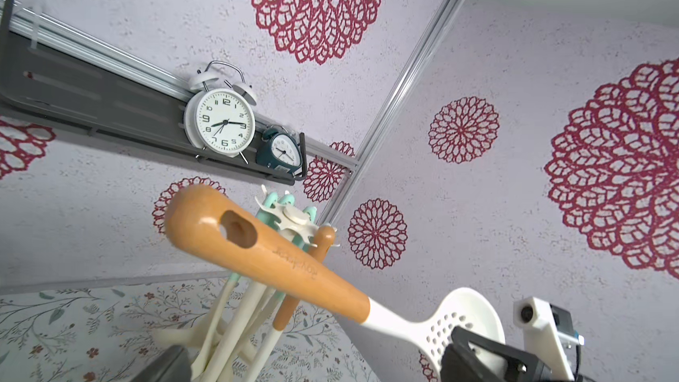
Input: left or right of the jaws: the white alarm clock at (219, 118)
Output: left
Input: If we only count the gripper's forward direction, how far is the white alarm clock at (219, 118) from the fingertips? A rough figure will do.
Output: 39 cm
